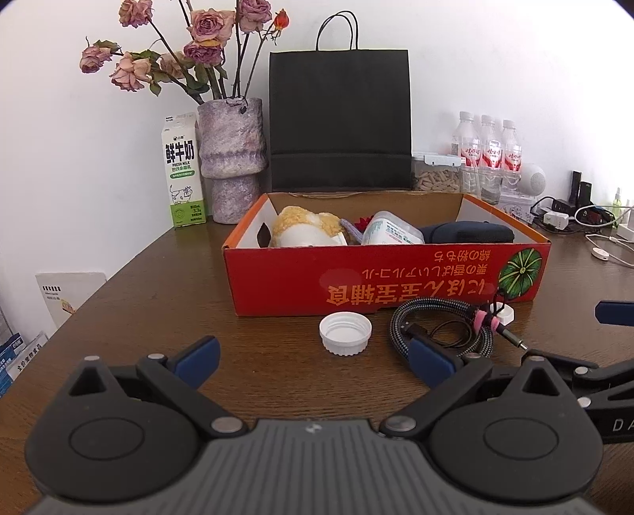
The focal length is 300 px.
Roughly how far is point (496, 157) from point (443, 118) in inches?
5.80

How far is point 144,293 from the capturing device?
32.1 cm

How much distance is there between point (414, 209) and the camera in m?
0.451

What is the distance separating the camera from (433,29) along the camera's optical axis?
463 mm

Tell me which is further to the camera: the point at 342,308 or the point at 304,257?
the point at 342,308

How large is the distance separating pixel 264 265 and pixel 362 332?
97mm

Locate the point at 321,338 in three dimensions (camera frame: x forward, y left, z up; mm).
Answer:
(243, -6, -61)

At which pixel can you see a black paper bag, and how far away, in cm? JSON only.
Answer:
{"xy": [338, 123], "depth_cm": 47.5}

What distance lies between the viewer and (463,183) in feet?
1.630

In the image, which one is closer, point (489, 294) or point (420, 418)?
point (420, 418)

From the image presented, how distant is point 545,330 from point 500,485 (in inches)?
10.55

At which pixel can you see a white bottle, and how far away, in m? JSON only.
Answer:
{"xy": [390, 234], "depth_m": 0.280}

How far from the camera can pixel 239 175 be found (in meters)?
0.505

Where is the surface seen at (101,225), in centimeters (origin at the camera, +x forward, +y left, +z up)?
(67.2, 60.3, 11.3)

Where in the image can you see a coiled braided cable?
[443, 321]

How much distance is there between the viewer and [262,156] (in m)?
0.523

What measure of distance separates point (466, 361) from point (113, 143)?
82.5 centimetres

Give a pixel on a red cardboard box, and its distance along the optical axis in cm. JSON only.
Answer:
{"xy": [301, 285], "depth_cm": 25.4}

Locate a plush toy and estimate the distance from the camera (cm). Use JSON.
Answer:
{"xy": [305, 229], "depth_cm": 32.1}

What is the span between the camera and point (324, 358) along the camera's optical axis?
0.221m

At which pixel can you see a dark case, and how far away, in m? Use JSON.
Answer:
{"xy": [467, 234], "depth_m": 0.247}

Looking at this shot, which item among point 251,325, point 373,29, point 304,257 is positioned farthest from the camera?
point 373,29

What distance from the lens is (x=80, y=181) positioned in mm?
617
